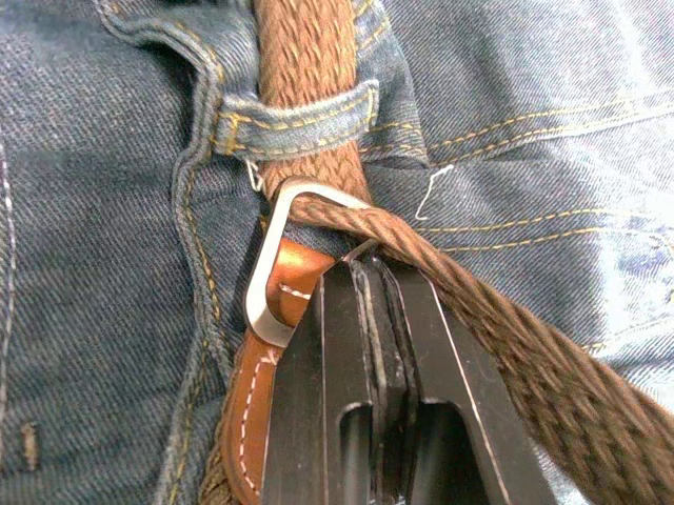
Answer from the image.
line length the silver buckle at pixel column 265, row 271 to the brown belt at pixel column 527, row 368 - 5.4 cm.
point column 354, row 206–point column 650, row 126 distance - 12.0 cm.
viewer distance to the brown belt at pixel column 527, row 368 - 7.5 cm.
depth reading for the silver buckle at pixel column 265, row 271 - 8.8 cm.
point column 650, row 126 camera depth - 14.4 cm.
viewer distance to point column 278, row 153 - 9.6 cm.
point column 502, row 51/point column 66, row 119 farther from lens - Point column 502, row 51.
